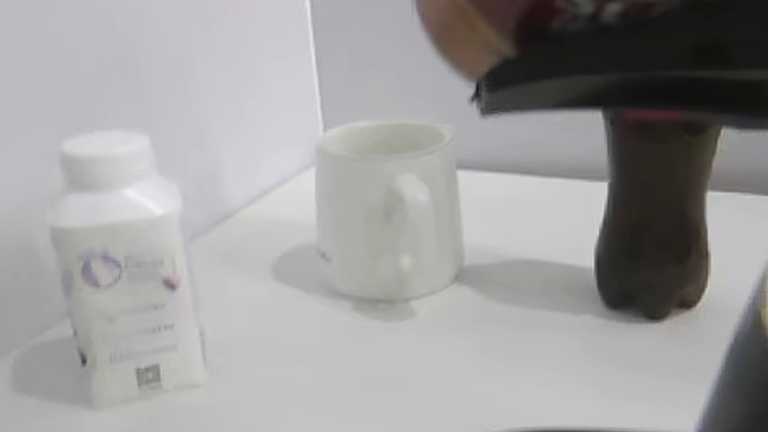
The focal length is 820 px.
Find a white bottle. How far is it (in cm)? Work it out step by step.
Position in the image: (126, 267)
Edges: (101, 131), (145, 392)
Apparent size = √((145 − 101)² + (392 − 131)²) = 265 px
True size ≈ 12.5 cm
Depth = focal length × true size ÷ apparent size = 820 × 12.5 ÷ 265 = 38.7 cm
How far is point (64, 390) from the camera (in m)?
0.41
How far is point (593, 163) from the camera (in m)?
0.69
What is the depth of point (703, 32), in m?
0.17
